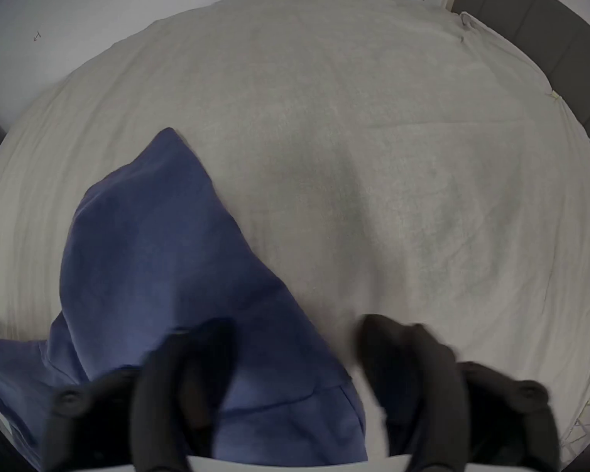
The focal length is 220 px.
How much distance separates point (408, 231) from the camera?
0.119 meters

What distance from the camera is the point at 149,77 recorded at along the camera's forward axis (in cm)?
18.9

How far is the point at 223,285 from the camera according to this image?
0.388ft

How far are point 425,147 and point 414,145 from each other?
0.010 meters

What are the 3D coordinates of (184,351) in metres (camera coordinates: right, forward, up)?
(-0.042, 0.070, -0.045)

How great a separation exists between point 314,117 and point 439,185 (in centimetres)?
10.3

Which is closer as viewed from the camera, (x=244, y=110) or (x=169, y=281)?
(x=169, y=281)

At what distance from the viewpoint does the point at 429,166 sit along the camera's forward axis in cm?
13.3

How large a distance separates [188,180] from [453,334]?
19.4 centimetres

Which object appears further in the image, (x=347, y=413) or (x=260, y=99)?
(x=260, y=99)

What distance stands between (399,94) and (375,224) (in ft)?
0.443

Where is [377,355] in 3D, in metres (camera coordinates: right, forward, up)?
(0.038, 0.088, -0.056)

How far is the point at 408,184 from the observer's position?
12.8 centimetres

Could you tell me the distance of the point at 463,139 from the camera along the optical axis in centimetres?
14.1

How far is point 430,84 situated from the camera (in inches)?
6.44

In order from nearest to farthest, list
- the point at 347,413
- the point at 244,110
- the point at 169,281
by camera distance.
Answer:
1. the point at 347,413
2. the point at 169,281
3. the point at 244,110

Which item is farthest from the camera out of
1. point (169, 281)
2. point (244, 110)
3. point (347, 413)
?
point (244, 110)

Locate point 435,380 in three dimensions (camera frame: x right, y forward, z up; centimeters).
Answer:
(4.4, 5.1, -4.7)

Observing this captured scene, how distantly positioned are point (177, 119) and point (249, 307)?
0.163m

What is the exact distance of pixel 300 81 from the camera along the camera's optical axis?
163 mm

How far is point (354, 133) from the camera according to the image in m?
0.142

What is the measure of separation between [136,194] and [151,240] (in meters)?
0.040
